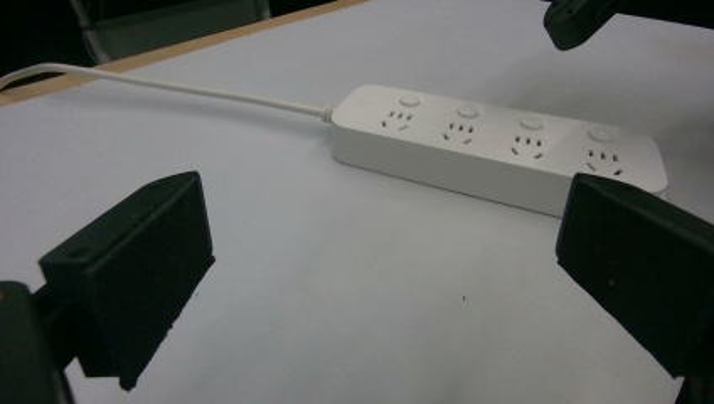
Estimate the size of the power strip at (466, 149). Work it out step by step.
Physical size: about 19.7 cm
Edge pixels: (333, 126), (665, 185)
Apparent size = sqrt((665 - 333)^2 + (185 - 126)^2) = 337 px
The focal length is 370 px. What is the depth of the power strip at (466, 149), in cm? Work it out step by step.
Depth = focal length * physical size / apparent size = 370 * 19.7 / 337 = 21.6 cm
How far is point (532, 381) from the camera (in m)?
0.154
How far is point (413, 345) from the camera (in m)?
0.167
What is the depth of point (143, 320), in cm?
6.8
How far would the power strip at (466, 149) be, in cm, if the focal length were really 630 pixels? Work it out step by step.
Depth = focal length * physical size / apparent size = 630 * 19.7 / 337 = 36.8 cm
